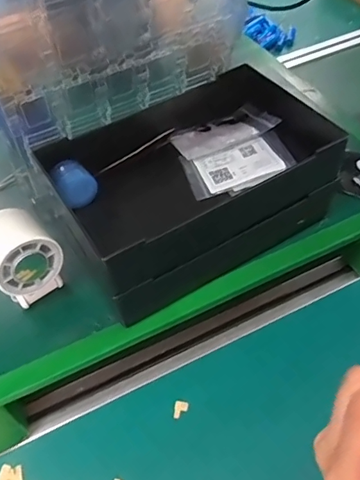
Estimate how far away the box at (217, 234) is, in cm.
50.3
